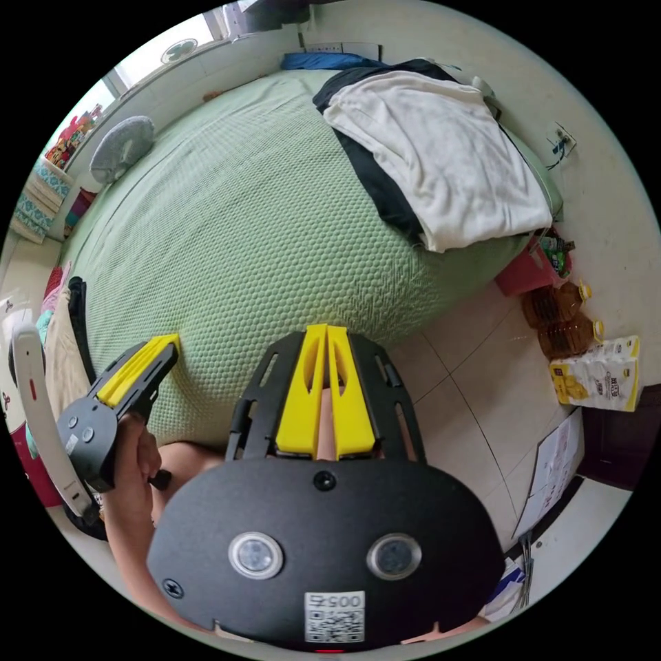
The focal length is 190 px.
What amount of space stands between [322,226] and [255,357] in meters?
0.147

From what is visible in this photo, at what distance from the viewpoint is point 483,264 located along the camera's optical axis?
202 millimetres

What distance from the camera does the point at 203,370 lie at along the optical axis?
0.183 metres

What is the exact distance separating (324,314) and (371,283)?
0.053 m

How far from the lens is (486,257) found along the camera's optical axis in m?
0.199

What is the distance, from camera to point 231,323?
17.9 cm

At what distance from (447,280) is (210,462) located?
39.2cm

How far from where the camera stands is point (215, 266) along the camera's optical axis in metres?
0.185

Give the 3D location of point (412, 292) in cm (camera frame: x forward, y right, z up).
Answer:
(18.6, 8.4, 4.4)

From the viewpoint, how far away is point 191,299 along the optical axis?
18.6cm

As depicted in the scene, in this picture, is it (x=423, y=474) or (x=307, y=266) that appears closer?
(x=423, y=474)

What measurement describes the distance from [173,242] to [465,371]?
33.16 inches

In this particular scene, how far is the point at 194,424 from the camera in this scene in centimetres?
19.7

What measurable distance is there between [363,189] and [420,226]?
8.2cm

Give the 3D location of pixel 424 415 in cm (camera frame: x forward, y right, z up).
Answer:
(58.0, 31.5, -27.5)

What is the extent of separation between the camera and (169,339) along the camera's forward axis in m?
0.175

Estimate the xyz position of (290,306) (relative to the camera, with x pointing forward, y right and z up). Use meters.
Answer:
(0.176, -0.038, 0.027)

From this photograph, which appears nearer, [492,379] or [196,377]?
[196,377]

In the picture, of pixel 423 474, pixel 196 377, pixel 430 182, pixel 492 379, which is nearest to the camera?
pixel 423 474

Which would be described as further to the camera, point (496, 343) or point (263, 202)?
point (496, 343)

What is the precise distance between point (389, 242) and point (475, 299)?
675 millimetres

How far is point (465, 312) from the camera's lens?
2.027 ft

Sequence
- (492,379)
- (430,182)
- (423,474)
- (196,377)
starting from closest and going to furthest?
(423,474) → (430,182) → (196,377) → (492,379)
